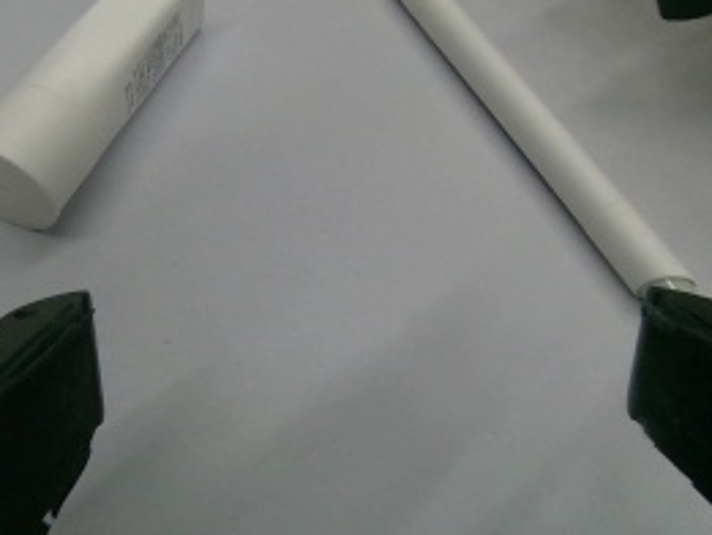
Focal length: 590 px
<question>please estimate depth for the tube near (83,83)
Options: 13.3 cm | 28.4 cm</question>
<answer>13.3 cm</answer>
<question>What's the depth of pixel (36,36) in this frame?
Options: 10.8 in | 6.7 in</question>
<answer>6.7 in</answer>
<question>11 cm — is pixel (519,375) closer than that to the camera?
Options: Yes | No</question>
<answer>No</answer>
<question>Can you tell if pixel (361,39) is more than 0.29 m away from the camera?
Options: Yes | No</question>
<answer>No</answer>
